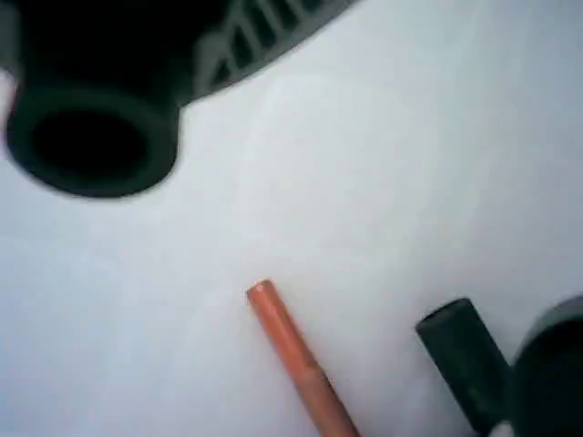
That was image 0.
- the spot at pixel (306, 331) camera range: 28 cm
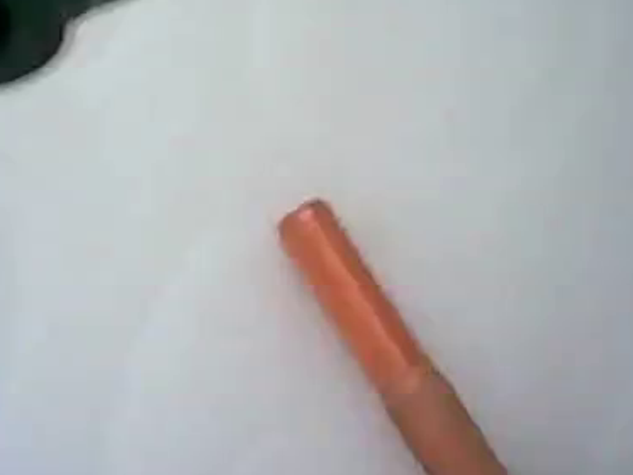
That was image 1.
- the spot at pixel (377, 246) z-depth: 25 cm
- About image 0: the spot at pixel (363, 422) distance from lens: 28 cm
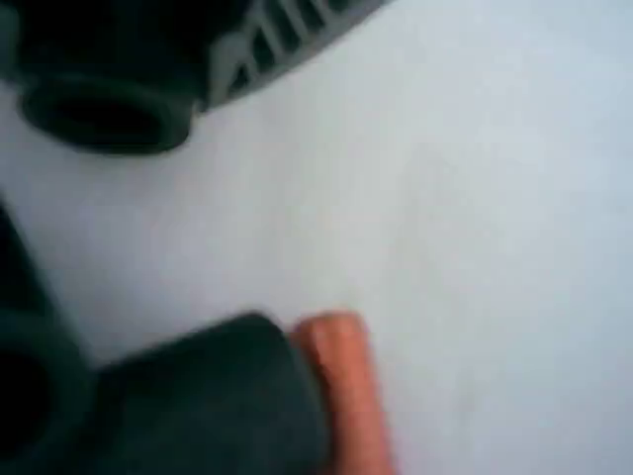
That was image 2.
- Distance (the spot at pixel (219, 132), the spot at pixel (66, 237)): 6 cm
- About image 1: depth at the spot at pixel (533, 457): 27 cm
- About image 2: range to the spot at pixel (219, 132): 13 cm
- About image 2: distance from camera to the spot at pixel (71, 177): 13 cm
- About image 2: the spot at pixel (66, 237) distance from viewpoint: 14 cm
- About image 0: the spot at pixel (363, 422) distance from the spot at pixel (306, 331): 8 cm
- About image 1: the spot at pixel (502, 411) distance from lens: 27 cm
